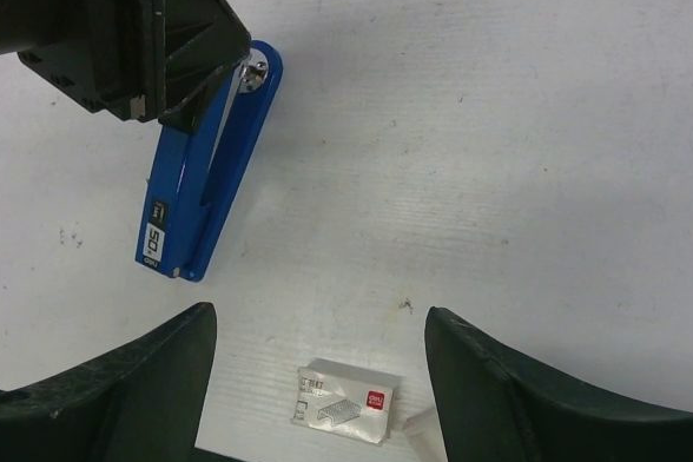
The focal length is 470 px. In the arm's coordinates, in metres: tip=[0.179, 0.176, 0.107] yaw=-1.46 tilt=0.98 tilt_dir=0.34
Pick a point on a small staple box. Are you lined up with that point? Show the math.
Small staple box: pixel (347, 402)
Where the gripper would land if it went straight down: (386, 305)
Gap right in the picture ≈ -0.018 m
Gap up in the picture ≈ -0.049 m
Picture right, in the arm's axes = (cos(yaw), sin(yaw)) = (cos(-1.46), sin(-1.46)) = (0.111, -0.994)
Picture up, in the arm's axes = (-sin(yaw), cos(yaw)) = (0.994, 0.111)
Move = gap right * picture right + gap up * picture up = -0.018 * (0.111, -0.994) + (-0.049) * (0.994, 0.111) = (-0.051, 0.012) m
Target = tip + move = (0.179, 0.176) + (-0.051, 0.012) = (0.128, 0.188) m
Distance to move = sqrt((-0.051)^2 + 0.012^2) = 0.052 m
Lined up (within 0.02 m)? 0.052 >= 0.02, so no
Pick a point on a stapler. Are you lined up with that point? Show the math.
Stapler: pixel (196, 193)
Where the gripper would land if it went straight down: (386, 305)
Gap right in the picture ≈ -0.102 m
Gap up in the picture ≈ 0.062 m
Picture right, in the arm's axes = (cos(yaw), sin(yaw)) = (cos(-1.46), sin(-1.46)) = (0.111, -0.994)
Picture up, in the arm's axes = (-sin(yaw), cos(yaw)) = (0.994, 0.111)
Move = gap right * picture right + gap up * picture up = -0.102 * (0.111, -0.994) + 0.062 * (0.994, 0.111) = (0.050, 0.108) m
Target = tip + move = (0.179, 0.176) + (0.050, 0.108) = (0.229, 0.284) m
Distance to move = sqrt(0.050^2 + 0.108^2) = 0.119 m
Lined up (within 0.02 m)? 0.119 >= 0.02, so no
